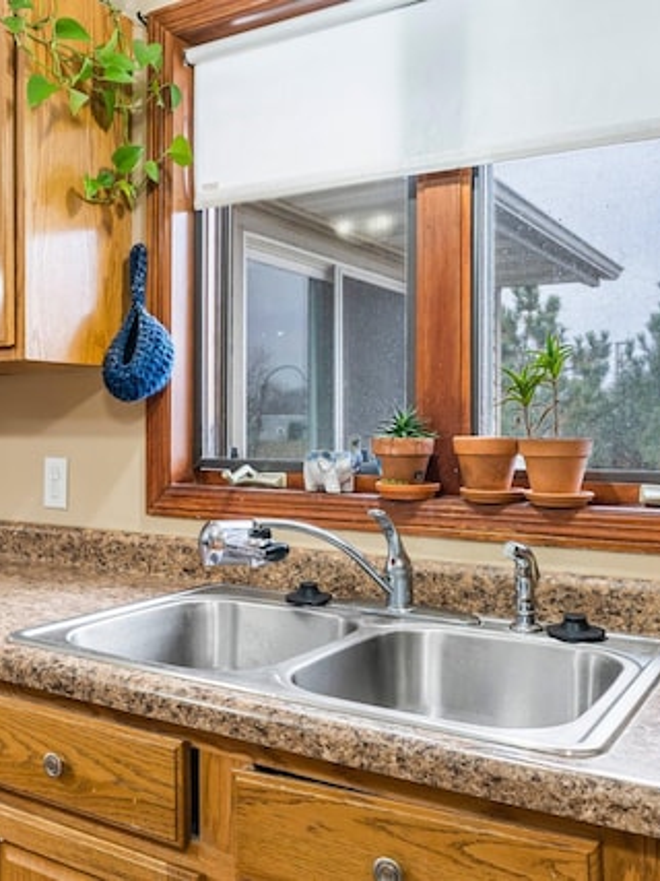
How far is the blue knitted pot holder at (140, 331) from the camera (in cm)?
178.6
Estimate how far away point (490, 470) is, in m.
1.47
